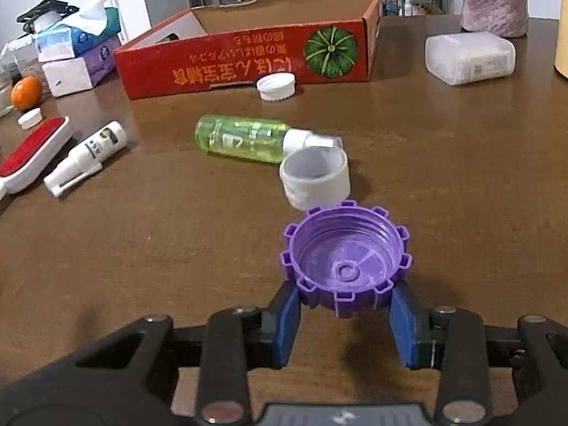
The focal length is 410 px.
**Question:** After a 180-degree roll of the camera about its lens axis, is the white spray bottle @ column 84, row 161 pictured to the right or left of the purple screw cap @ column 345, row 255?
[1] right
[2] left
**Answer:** [1]

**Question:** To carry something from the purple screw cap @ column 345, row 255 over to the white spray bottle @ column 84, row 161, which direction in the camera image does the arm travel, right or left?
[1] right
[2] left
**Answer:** [2]

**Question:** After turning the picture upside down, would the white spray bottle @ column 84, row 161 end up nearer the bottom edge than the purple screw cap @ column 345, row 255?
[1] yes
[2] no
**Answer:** [1]

